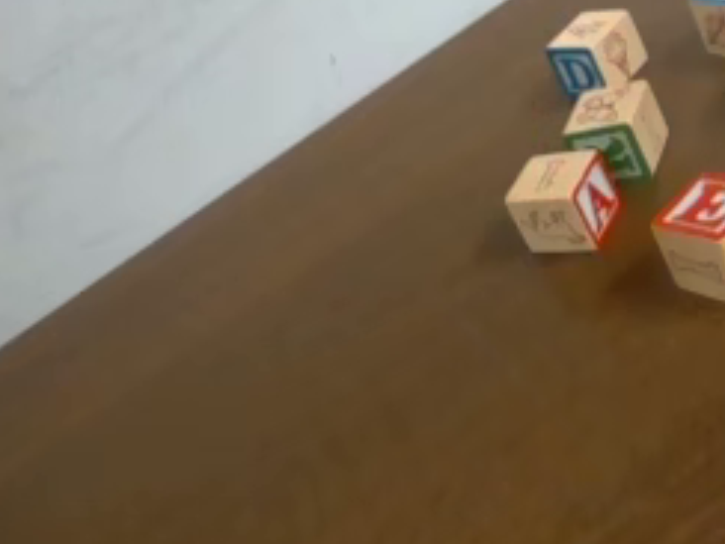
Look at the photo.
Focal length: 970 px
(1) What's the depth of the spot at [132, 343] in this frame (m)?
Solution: Around 0.541 m.
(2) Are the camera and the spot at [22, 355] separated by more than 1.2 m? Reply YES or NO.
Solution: NO.
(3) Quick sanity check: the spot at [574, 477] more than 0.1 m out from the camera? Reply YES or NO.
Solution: YES.
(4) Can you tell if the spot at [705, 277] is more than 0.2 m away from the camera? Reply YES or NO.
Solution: YES.
